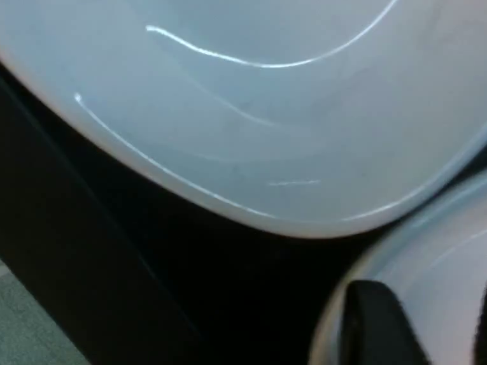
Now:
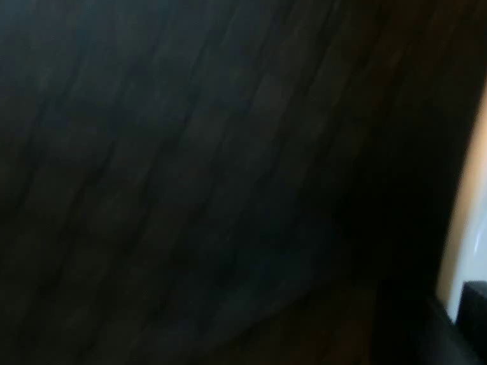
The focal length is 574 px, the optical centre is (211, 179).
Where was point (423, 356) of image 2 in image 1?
on the gripper
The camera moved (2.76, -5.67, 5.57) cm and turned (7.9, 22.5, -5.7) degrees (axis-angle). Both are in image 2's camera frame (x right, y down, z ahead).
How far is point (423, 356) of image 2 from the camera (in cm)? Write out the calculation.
In image 1: it moves with the camera, so can't triangulate
Depth by eye: about 8.8 cm
